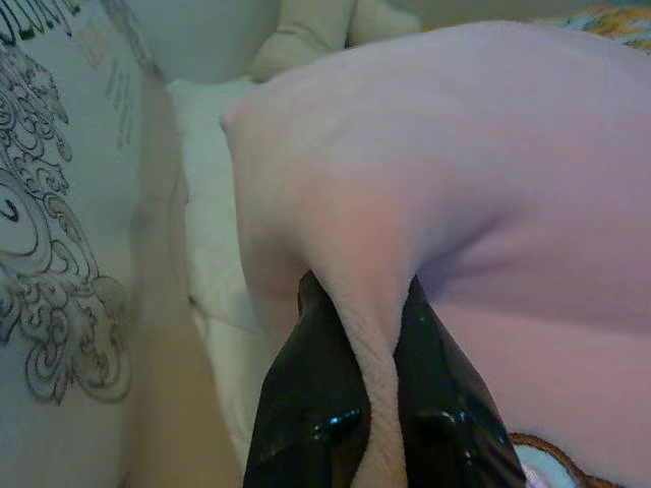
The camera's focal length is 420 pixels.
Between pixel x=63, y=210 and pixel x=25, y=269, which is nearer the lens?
pixel x=25, y=269
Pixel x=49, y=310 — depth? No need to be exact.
about 21cm
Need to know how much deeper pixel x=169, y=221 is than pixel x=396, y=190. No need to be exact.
about 47cm
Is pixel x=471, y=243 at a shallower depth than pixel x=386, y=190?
no
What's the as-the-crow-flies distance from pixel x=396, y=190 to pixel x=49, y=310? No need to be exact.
about 20cm
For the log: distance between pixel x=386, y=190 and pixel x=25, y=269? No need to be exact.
about 20cm
